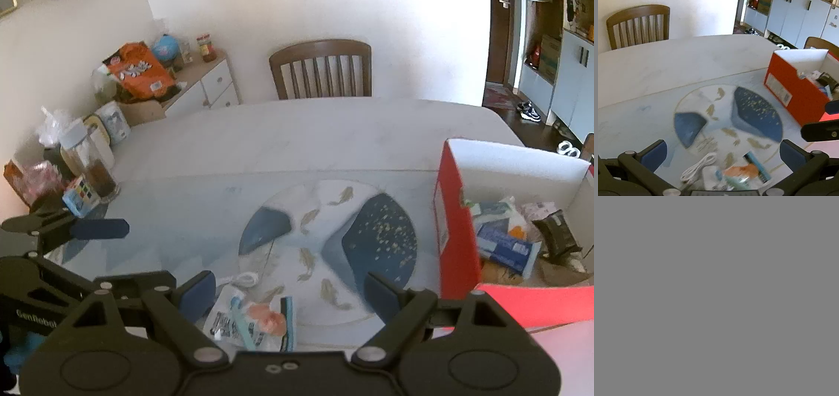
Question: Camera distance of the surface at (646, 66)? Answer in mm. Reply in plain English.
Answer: Seen from the camera, the surface at (646, 66) lies at a depth of 506 millimetres.

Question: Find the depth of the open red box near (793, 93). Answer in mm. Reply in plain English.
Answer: Along the camera's viewing axis, the open red box near (793, 93) is 397 millimetres out.

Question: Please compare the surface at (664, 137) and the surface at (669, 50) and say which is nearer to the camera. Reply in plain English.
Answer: Looking at the surface at (664, 137) and the surface at (669, 50), the camera sits closer to the surface at (664, 137).

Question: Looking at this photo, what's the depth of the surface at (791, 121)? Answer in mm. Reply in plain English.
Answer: The camera sees the surface at (791, 121) at a depth of 400 millimetres.

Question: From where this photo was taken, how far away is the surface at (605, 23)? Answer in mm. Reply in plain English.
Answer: From where the picture was taken, the surface at (605, 23) is about 949 millimetres away.

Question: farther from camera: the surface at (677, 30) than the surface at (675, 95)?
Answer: Yes

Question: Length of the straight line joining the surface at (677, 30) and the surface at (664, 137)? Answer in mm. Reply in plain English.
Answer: The straight-line distance between the surface at (677, 30) and the surface at (664, 137) is 1140 millimetres.

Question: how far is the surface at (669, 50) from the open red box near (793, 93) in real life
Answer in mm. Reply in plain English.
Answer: The straight-line distance between the open red box near (793, 93) and the surface at (669, 50) is 433 millimetres.

